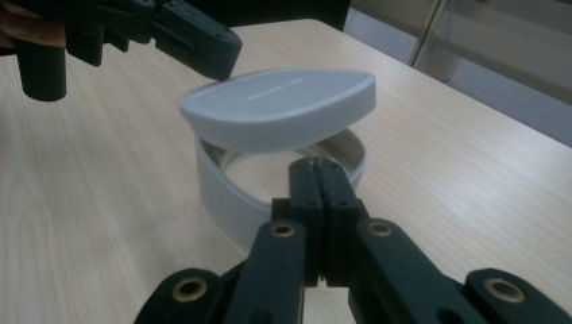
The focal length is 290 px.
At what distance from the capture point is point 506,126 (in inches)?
15.45

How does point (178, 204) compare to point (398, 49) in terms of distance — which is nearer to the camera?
point (178, 204)

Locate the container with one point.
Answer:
(223, 184)

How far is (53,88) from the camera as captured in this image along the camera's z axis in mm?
199

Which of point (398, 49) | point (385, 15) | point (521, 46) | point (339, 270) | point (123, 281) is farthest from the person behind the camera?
point (398, 49)

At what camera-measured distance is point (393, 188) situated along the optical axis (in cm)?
27.7

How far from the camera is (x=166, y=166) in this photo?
0.263 meters

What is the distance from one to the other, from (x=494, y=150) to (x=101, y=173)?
0.416 meters

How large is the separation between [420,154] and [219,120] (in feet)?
0.902

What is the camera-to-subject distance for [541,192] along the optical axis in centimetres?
29.9

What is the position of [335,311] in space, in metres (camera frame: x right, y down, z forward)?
(0.032, 0.095, 0.186)

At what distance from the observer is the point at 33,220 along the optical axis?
209 mm

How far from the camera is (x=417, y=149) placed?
1.076ft

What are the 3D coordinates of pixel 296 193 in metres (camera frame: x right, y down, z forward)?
(0.003, 0.009, 0.084)

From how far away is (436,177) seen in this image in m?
0.295

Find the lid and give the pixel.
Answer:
(279, 110)

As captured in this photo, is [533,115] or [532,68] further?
[533,115]

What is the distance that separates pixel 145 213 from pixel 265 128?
167 millimetres

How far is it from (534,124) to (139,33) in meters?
2.315
